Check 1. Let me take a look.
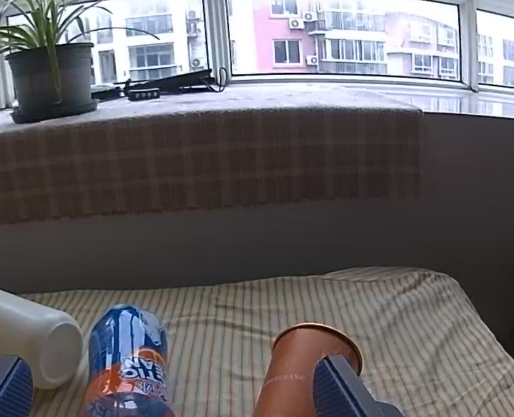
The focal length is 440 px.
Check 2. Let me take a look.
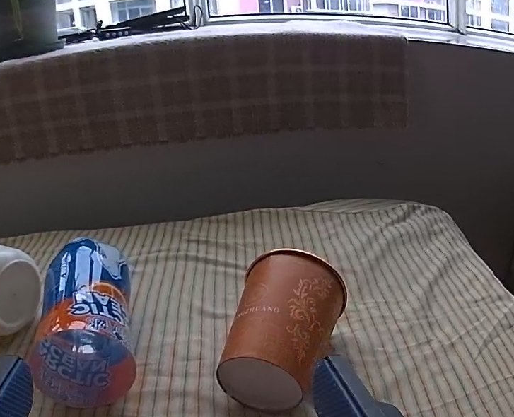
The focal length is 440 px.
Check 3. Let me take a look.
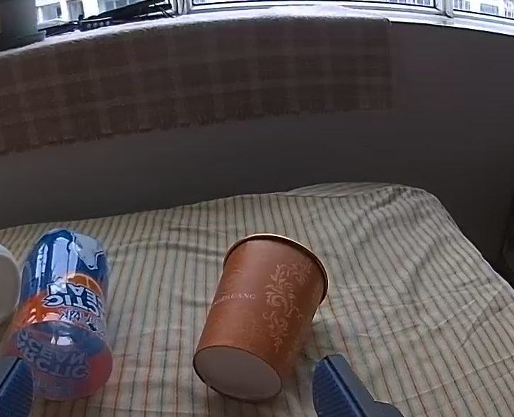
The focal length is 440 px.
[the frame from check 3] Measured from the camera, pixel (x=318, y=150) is 2 feet away.
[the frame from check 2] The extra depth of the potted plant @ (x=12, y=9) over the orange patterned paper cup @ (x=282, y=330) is 1 foot.
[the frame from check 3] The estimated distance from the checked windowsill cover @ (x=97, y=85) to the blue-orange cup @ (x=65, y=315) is 1 foot.
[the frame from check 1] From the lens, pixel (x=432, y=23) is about 4 feet away.
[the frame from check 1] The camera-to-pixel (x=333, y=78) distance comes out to 4 feet.
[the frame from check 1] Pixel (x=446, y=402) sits 1 foot from the camera.
